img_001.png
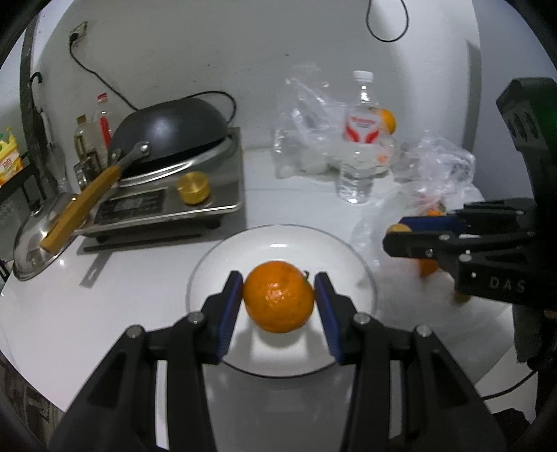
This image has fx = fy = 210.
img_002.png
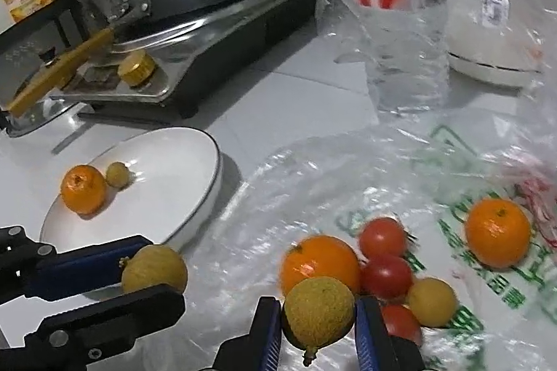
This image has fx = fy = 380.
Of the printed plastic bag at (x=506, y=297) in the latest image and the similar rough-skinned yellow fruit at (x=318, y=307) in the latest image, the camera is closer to the similar rough-skinned yellow fruit.
